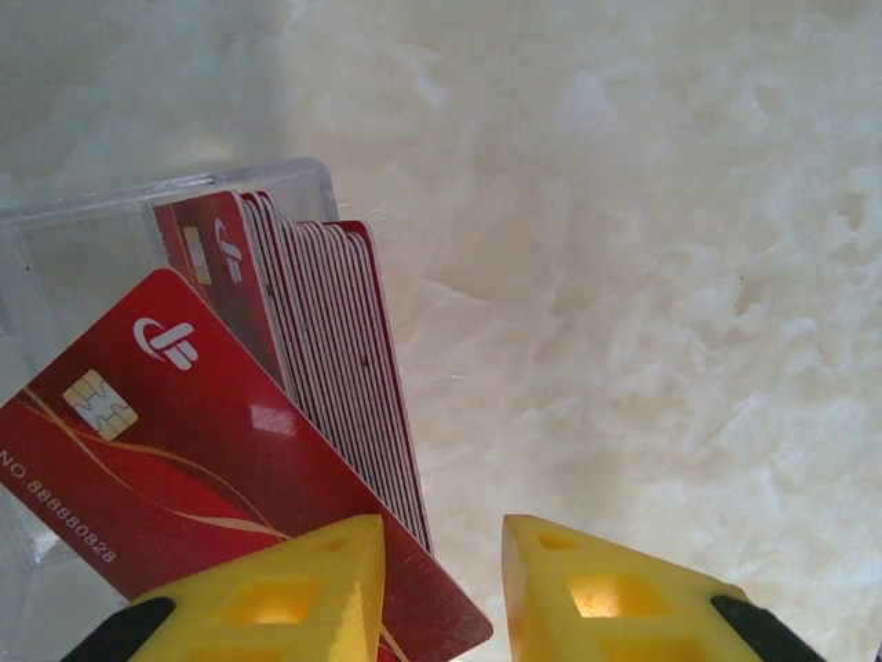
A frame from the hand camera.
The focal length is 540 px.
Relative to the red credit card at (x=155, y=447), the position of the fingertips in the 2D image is lower.
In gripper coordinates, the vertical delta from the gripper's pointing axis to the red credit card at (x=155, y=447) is 0.016 meters up.
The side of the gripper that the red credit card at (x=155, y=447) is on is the left.
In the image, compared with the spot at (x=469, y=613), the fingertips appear higher.
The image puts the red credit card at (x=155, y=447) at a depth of 0.091 meters.
